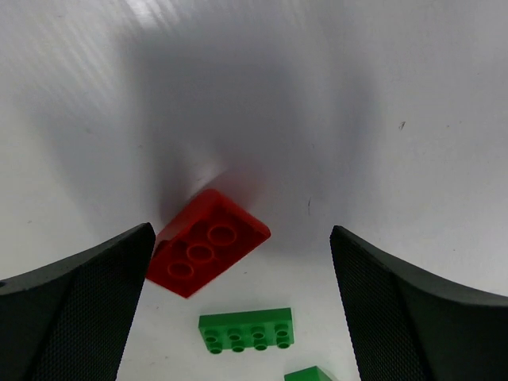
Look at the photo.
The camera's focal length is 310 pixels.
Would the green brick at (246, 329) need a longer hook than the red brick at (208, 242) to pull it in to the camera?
yes
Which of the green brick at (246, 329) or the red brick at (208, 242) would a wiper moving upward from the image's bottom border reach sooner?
the green brick
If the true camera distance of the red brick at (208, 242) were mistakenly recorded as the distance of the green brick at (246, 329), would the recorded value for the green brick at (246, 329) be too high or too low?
too low
